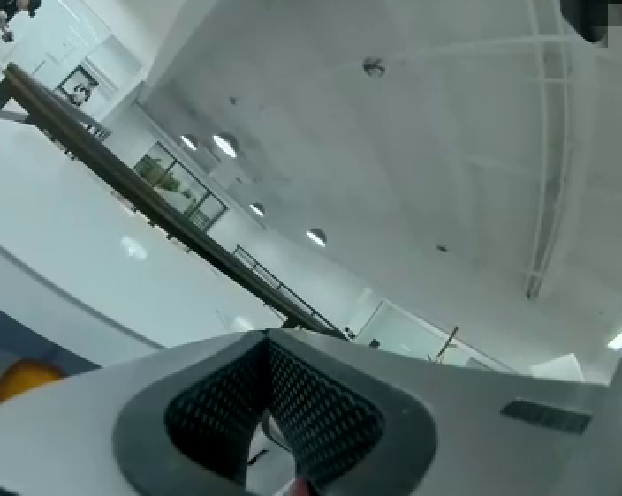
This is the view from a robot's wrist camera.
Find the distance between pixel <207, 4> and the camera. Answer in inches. 53.8 in
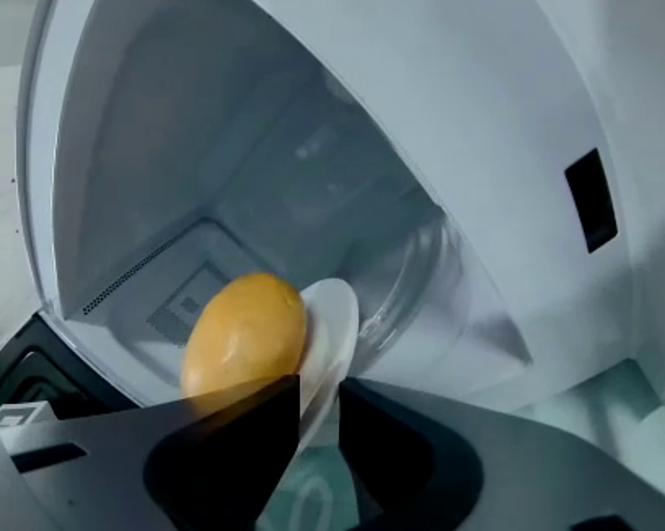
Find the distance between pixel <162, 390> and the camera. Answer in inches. 8.7 in
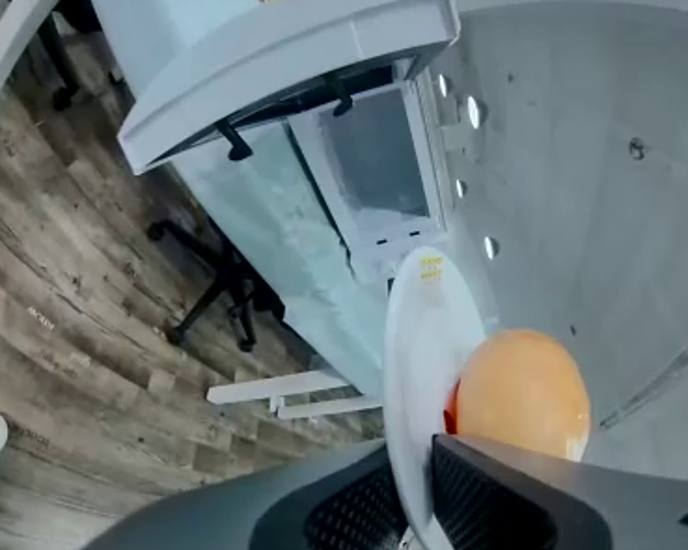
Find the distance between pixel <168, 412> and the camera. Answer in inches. 36.9 in
